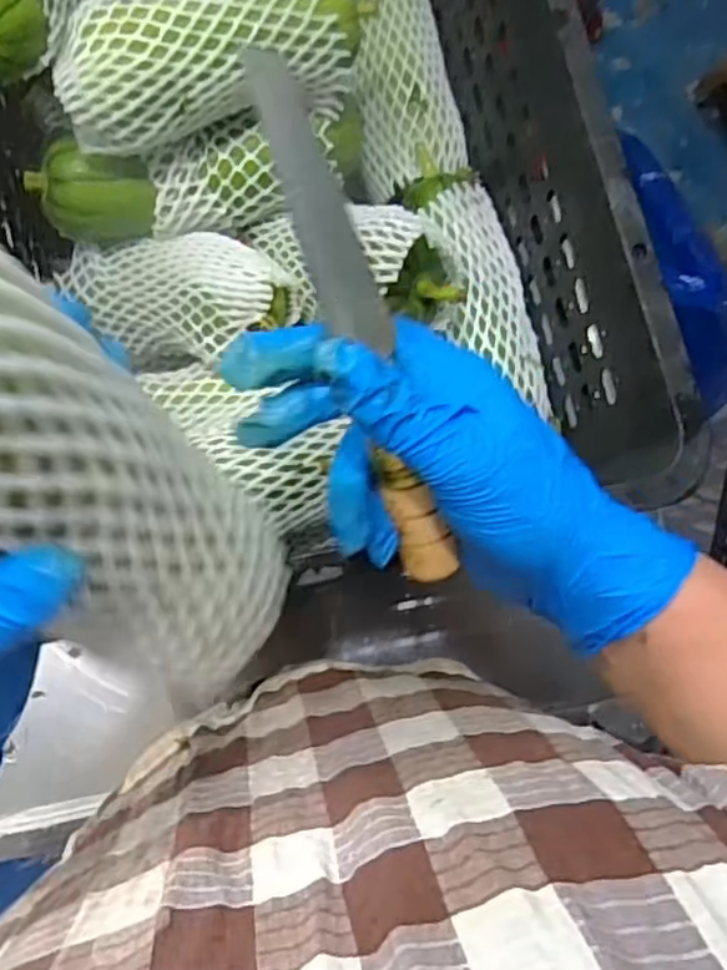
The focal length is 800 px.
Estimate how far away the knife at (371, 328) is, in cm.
28.9
